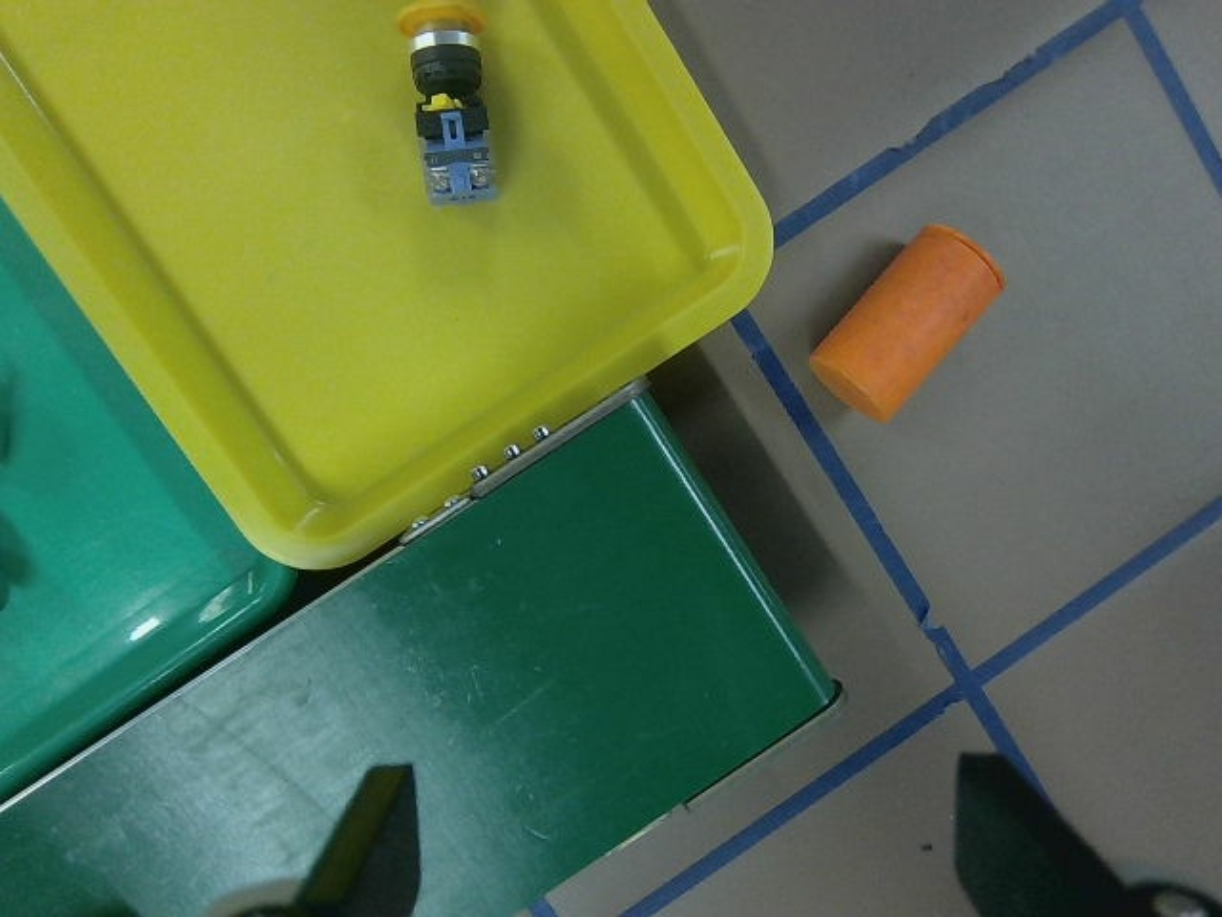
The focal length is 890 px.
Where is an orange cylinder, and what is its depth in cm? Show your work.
Pixel: (940, 285)
Endpoints: (840, 399), (976, 243)
Span in pixels = sqrt((976 - 840)^2 + (399 - 243)^2) = 207 px
Real span: about 8.8 cm
Depth = focal length * real span / span in pixels = 890 * 8.8 / 207 = 37.8 cm
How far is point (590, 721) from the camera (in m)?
0.353
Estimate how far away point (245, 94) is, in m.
0.384
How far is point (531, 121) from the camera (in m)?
0.398
